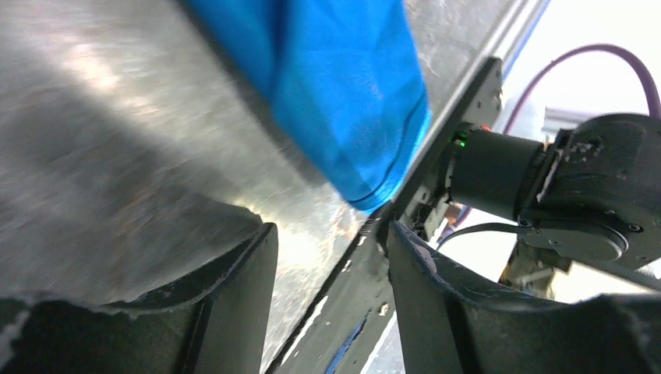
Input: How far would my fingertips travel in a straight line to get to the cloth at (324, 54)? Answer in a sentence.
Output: The straight-line distance between the gripper tips and the cloth is 72 millimetres.
